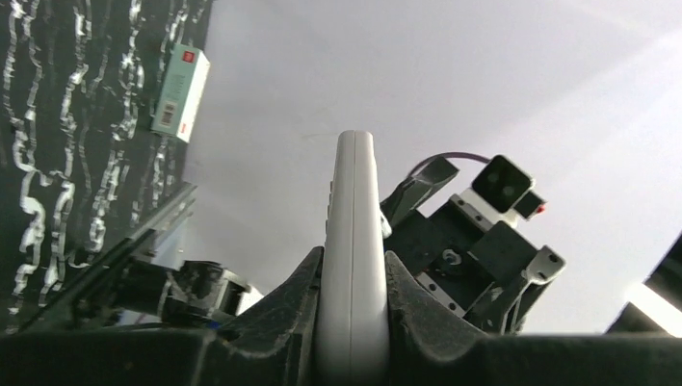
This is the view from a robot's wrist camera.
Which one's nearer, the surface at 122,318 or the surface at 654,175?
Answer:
The surface at 122,318
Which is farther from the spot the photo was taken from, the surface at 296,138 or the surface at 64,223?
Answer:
The surface at 296,138
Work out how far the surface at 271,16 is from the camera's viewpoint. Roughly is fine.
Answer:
699mm
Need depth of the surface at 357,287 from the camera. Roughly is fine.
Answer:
96mm
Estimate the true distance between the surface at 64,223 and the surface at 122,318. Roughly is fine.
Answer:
204mm
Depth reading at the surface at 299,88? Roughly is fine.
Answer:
734mm
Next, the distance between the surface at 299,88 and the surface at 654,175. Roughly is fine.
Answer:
692mm
